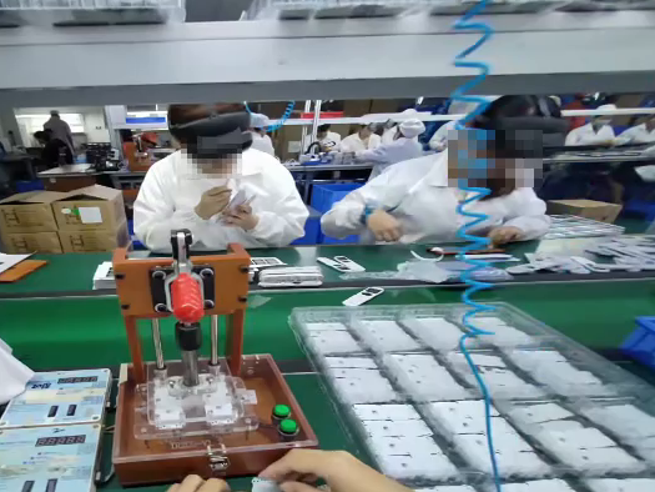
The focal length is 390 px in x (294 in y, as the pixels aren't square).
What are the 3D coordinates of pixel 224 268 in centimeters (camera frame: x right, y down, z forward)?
(-8.9, 2.3, 34.7)

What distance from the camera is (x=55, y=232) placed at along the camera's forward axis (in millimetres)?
1810

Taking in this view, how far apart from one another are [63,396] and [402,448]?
1.308 ft

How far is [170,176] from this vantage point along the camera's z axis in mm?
1080

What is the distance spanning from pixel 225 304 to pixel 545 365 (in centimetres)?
50.7

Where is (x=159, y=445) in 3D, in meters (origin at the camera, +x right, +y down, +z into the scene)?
(-0.154, 0.256, 0.314)

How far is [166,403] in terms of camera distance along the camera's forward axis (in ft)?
1.089

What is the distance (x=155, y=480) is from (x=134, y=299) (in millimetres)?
246

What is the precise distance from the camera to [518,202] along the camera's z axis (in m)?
1.513

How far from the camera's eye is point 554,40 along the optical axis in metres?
0.499

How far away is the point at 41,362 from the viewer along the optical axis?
2.808 feet

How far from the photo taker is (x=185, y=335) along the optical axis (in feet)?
1.031

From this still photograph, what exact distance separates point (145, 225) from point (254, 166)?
35.9 centimetres

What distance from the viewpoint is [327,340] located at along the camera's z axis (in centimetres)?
61.8

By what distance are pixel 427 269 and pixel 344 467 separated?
2.593 ft

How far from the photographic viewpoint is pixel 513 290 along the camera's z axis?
1.654 meters

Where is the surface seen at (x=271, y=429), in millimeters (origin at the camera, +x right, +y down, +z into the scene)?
(-51, 259, 384)
